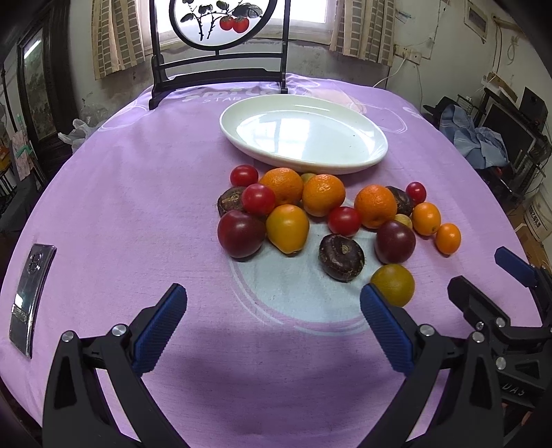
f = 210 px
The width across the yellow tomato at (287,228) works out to 3.8 cm.
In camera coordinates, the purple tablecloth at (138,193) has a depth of 22.7 cm.
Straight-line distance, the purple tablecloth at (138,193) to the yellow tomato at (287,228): 19.5 cm.
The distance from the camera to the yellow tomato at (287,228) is 17.2 cm.
